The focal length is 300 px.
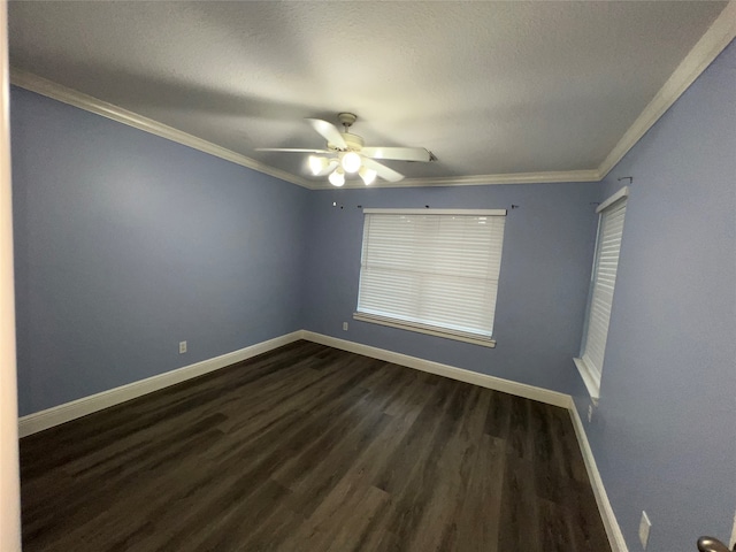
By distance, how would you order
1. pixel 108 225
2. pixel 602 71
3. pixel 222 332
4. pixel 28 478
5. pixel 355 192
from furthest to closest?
pixel 355 192
pixel 222 332
pixel 108 225
pixel 28 478
pixel 602 71

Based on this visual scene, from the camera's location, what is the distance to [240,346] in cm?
358

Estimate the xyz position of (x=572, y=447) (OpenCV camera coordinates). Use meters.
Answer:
(1.65, 1.39, 2.39)

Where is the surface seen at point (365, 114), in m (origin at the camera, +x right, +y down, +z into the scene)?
(-0.02, -1.09, 1.99)

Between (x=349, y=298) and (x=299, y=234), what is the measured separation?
3.84 ft

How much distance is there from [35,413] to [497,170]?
14.2 ft

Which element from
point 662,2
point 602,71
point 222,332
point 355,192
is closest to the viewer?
point 662,2

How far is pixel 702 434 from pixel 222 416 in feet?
9.31

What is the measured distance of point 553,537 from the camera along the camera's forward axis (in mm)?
1620

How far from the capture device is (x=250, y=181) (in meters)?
3.41

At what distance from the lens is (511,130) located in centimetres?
211

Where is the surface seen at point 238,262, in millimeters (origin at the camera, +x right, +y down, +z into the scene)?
(-1497, -153, 3420)

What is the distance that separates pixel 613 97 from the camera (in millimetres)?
1613

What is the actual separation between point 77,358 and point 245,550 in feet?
6.35

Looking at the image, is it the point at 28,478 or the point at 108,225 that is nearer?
the point at 28,478

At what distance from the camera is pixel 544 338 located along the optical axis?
309cm

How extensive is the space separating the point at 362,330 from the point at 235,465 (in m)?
2.36

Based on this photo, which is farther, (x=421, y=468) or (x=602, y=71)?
(x=421, y=468)

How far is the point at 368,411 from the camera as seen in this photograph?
2.74 meters

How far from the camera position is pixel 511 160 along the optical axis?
8.96 ft

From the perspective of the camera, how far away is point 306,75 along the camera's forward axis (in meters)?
1.60

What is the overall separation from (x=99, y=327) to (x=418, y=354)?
3.16m

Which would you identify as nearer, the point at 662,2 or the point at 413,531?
the point at 662,2
